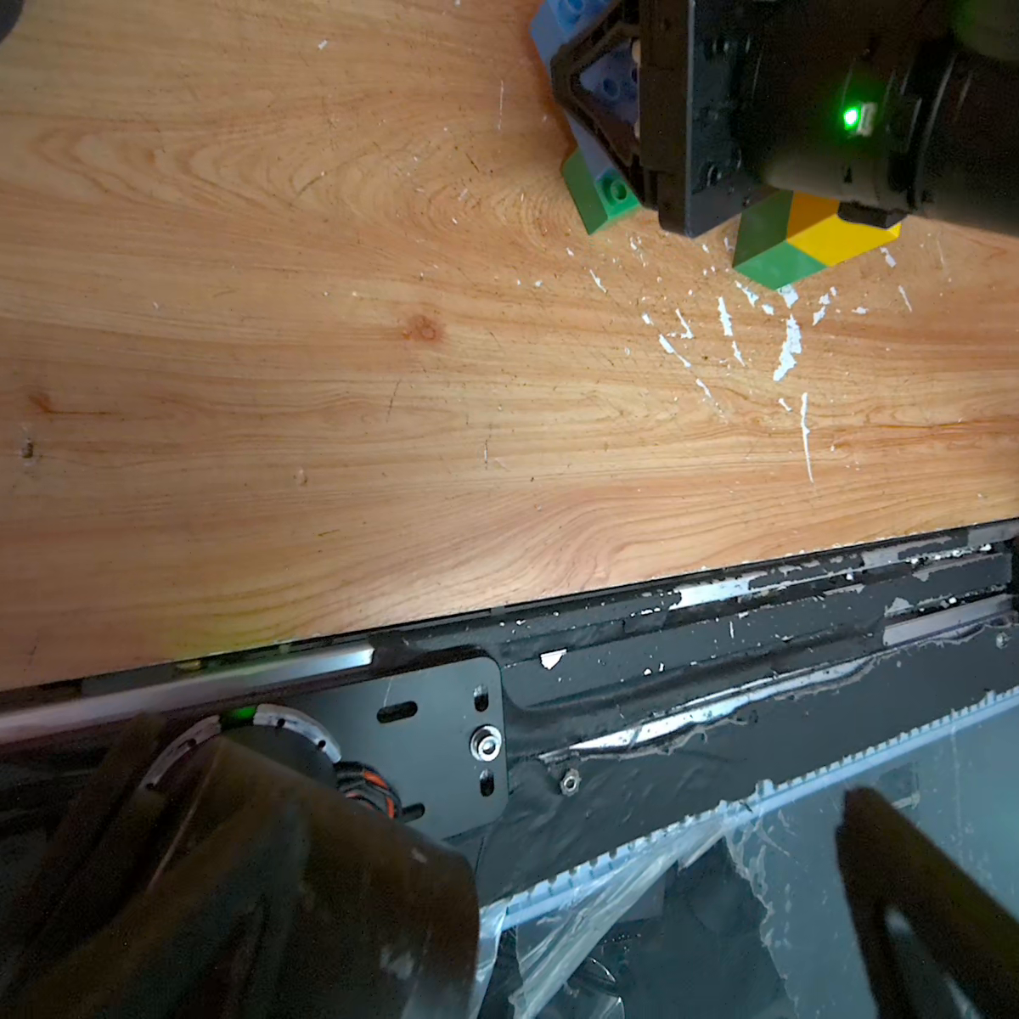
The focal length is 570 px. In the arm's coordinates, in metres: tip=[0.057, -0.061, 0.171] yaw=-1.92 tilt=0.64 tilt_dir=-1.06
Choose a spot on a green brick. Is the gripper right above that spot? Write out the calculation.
Green brick: pixel (605, 199)
Where the gripper would land: (402, 625)
Gap right in the picture ≈ 0.084 m
Gap up in the picture ≈ 0.172 m
Picture right, in the arm's axes = (cos(yaw), sin(yaw)) = (cos(-1.92), sin(-1.92)) = (-0.342, -0.940)
Picture up, in the arm's axes = (-sin(yaw), cos(yaw)) = (0.940, -0.342)
Move = gap right × picture right + gap up × picture up = 0.084 × (-0.342, -0.940) + 0.172 × (0.940, -0.342) = (0.133, -0.138) m
New position = tip + move = (0.057, -0.061) + (0.133, -0.138) = (0.190, -0.199) m
Length of the move = √(0.133² + (-0.138)²) = 0.192 m
Lined up (within 0.02 m)? 0.192 ≥ 0.02, so no
